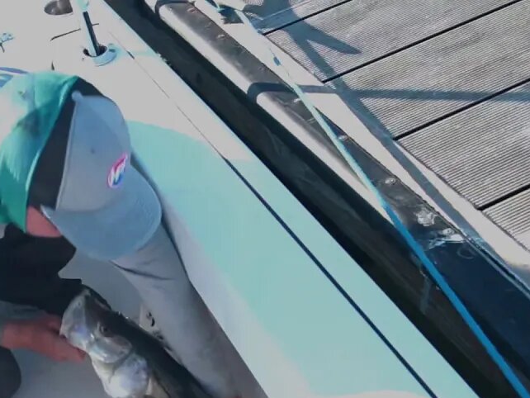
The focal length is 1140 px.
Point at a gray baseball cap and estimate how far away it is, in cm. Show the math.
Location: (101, 184)
Opposite edges: (88, 95), (114, 258)
Size in the image = sqrt((114 - 88)^2 + (258 - 95)^2) = 165 px
True size ≈ 21.3 cm
Depth = focal length * true size / size in the image = 1140 * 21.3 / 165 = 147.2 cm
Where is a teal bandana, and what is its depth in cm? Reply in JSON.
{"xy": [8, 144], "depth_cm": 142.2}
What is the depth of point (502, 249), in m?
1.343
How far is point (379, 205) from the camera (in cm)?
141.8
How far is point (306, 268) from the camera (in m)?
1.406
